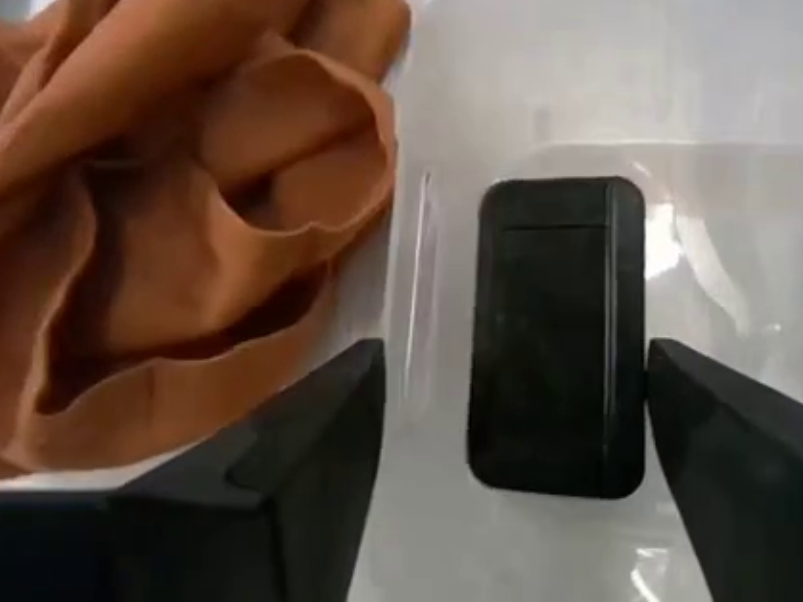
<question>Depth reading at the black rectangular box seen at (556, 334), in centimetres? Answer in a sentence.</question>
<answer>It's roughly 11.2 centimetres from the lens.</answer>
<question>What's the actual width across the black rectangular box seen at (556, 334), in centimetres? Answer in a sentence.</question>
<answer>I'd estimate 3.0 centimetres.</answer>
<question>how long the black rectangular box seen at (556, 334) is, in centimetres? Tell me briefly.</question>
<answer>Best guess, 5.7 centimetres.</answer>
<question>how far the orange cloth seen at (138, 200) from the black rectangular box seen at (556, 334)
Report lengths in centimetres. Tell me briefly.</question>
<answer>14.1 centimetres or so.</answer>
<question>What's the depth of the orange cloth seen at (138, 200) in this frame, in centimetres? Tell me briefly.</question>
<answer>Roughly 18.7 centimetres.</answer>
